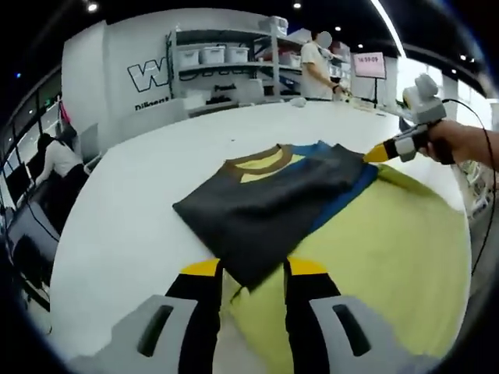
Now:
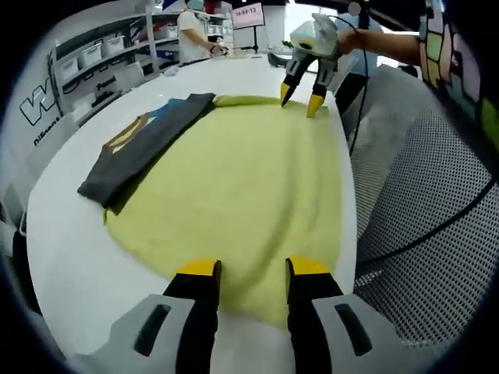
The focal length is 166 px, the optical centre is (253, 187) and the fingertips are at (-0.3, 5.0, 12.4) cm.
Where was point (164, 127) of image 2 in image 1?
[317, 178]
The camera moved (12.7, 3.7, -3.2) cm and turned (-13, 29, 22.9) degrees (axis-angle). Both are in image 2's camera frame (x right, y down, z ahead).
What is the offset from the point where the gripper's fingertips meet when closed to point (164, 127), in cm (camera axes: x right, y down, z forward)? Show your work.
Same point in image 1: (317, 178)
Lens distortion: too large to triangulate
Estimated depth ~ 25.8 cm
Right of the camera ~ -16.2 cm
Down from the camera ~ -10.9 cm
Offset = (right, down, depth) - fingertips = (-16.2, -10.9, 25.8) - (-0.3, 5.0, 12.4) = (-15.9, -15.9, 13.4) cm
Between the fingers? no
